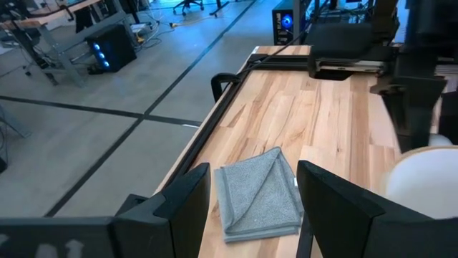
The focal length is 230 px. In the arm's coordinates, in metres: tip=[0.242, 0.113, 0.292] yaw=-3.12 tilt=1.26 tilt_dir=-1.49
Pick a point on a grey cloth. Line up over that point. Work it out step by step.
Grey cloth: at (261, 210)
Where the gripper would land: below the picture
Error right in the picture ~ -0.006 m
Error up in the picture ~ 0.162 m
Picture right, in the arm's axes = (cos(yaw), sin(yaw)) = (cos(-3.12), sin(-3.12)) = (-1.000, -0.022)
Picture up, in the arm's axes = (-sin(yaw), cos(yaw)) = (0.022, -1.000)
Move = error right * picture right + error up * picture up = -0.006 * (-1.000, -0.022) + 0.162 * (0.022, -1.000) = (0.010, -0.162) m
Goal = tip + move = (0.242, 0.113) + (0.010, -0.162) = (0.252, -0.049) m
Distance to move = sqrt(0.010**2 + (-0.162)**2) = 0.162 m
Already lined up (within 0.02 m)? 0.162 >= 0.02, so no
